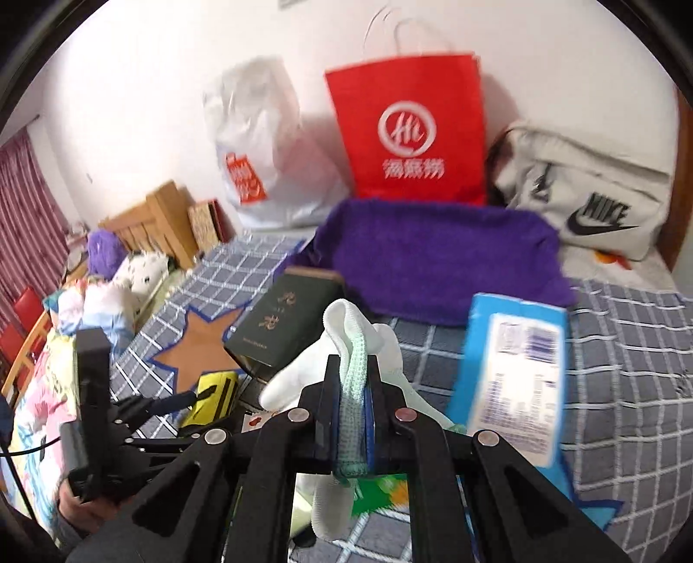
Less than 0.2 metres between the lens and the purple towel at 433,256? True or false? False
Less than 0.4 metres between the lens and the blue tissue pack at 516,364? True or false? True
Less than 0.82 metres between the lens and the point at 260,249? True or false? True
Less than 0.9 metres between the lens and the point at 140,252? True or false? False
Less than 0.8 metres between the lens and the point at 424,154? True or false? True
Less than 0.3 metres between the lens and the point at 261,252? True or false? False
